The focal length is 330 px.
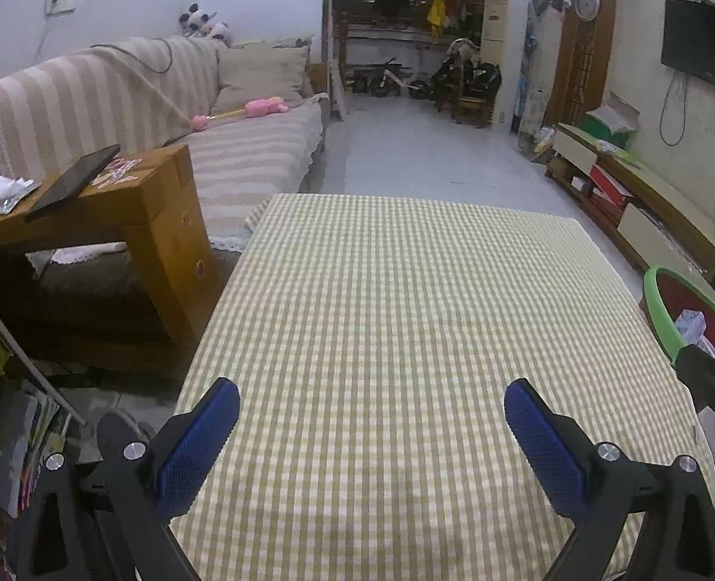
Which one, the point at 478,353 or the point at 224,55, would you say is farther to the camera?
the point at 224,55

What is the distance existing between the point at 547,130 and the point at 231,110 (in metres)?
2.236

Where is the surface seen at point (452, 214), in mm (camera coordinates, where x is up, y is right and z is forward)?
(120, 149, 494)

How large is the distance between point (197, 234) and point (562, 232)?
1.822 ft

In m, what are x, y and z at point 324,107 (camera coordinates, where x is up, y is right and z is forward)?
(1.014, -0.194, 1.627)

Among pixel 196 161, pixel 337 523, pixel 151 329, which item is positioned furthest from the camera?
pixel 196 161

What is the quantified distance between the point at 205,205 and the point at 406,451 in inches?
24.06

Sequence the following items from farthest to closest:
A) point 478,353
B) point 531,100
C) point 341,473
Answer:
1. point 531,100
2. point 478,353
3. point 341,473

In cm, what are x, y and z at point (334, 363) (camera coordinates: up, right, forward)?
(-6.4, -2.0, 28.2)

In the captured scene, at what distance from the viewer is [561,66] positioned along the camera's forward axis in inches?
72.67

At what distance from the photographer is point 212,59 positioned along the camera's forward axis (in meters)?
1.268

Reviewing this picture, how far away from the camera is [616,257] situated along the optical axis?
1.235 meters

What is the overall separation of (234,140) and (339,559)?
1153 mm

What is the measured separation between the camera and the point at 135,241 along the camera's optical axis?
0.885 feet

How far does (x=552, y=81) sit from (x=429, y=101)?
2.032 m

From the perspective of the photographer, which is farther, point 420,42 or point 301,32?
point 420,42

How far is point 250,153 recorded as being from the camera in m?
0.874

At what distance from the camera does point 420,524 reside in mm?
178

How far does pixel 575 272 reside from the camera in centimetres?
39.5

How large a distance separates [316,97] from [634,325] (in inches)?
69.42

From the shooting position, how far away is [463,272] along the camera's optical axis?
1.262 ft

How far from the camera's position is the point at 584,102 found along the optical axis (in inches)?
66.84

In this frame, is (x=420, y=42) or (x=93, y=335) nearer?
(x=93, y=335)
